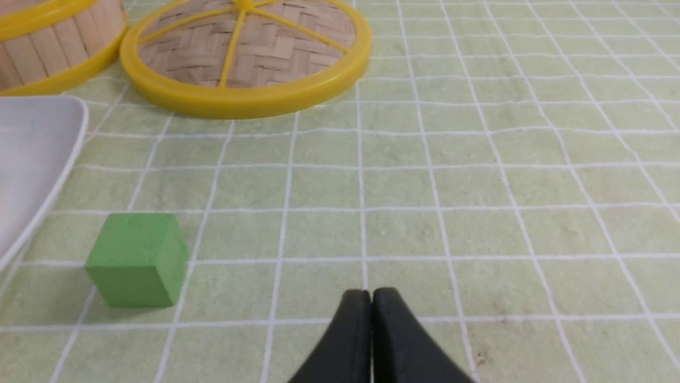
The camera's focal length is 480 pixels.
> Looking at this photo, what's the depth of pixel (271, 296)? Spell it out.
Twenty-five centimetres.
> Where along the depth axis is pixel (509, 357), counting from the camera? Spell it out.
Twenty-three centimetres.
> How far off is pixel (397, 316) from whoever took this picture? Spell it out.
Ten centimetres.
> Looking at this photo, would you say pixel (426, 315) is nearer to the camera than pixel (11, 39)?
Yes.
> Of pixel (543, 266) and pixel (551, 86), which is a longer way from the camera?
Pixel (551, 86).
> how far away is pixel (397, 316) from pixel (426, 315)
Spell it out.
Fifteen centimetres.
> Distance, pixel (551, 86) to pixel (11, 39)? Spell it out.
Forty-two centimetres.
